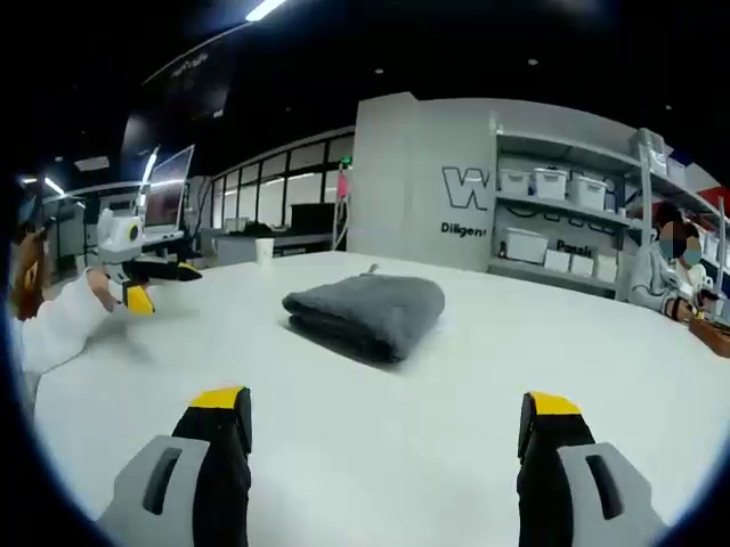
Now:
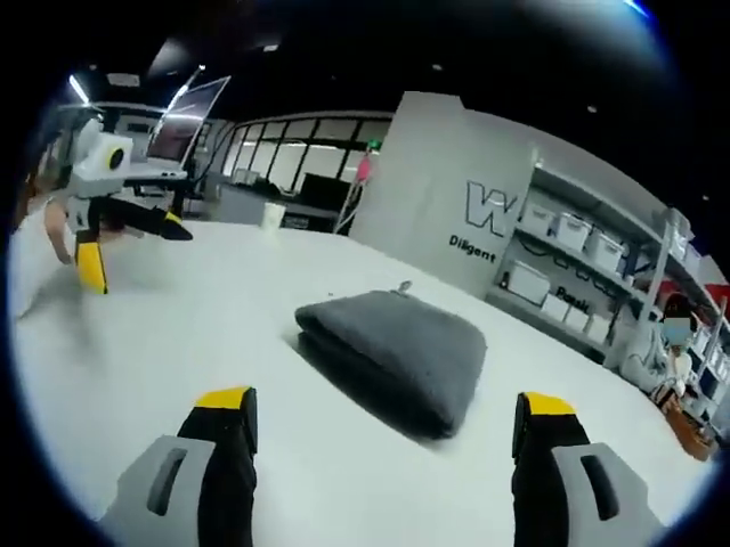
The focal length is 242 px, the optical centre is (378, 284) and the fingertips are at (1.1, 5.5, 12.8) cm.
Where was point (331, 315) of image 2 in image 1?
[305, 295]
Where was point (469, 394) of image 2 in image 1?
[425, 326]
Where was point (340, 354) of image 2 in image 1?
[319, 322]
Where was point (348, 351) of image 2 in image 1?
[324, 317]
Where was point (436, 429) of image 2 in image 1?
[392, 354]
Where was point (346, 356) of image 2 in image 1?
[323, 321]
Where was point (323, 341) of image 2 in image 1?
[306, 317]
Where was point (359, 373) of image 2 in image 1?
[332, 329]
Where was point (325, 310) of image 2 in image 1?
[304, 295]
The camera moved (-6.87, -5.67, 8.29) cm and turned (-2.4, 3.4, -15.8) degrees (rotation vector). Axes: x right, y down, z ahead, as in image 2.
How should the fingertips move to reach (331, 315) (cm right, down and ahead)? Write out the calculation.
Match in image 1: (305, 295)
Lens distortion: small
Without the rotation = (305, 295) rotated by (2.4, -3.4, 15.8) degrees = (290, 262)
Parallax in y = 262 - 315 = -53 px
Pixels from centre = 262 - 284 = -22 px
Depth = (focal length × move down - pixels from centre × move ahead) / parallax = (242 × (-5.67) - (-22) × 8.29) / (-53) = (-1372.14 - (-182.38)) / (-53) = -1189.76 / (-53) = 22.4 cm
Right of the camera = (x - centre x) × depth / focal length = (331 - 378) × 22.4 / 242 = -4.4 cm
Down from the camera = (y - centre y) × depth / focal length = (315 - 284) × 22.4 / 242 = 2.9 cm
Offset = (right, down, depth) - fingertips = (-4.4, 2.9, 22.4) - (1.1, 5.5, 12.8) = (-5.5, -2.6, 9.6) cm
Between the fingers? no
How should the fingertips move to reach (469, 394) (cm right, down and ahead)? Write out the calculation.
Match in image 1: (425, 326)
Lens distortion: too large to triangulate
Estimated depth ≈ 19.4 cm
Right of the camera ≈ 8.3 cm
Down from the camera ≈ 10.1 cm
Offset = (right, down, depth) - fingertips = (8.3, 10.1, 19.4) - (1.1, 5.5, 12.8) = (7.2, 4.6, 6.6) cm
Between the fingers? no
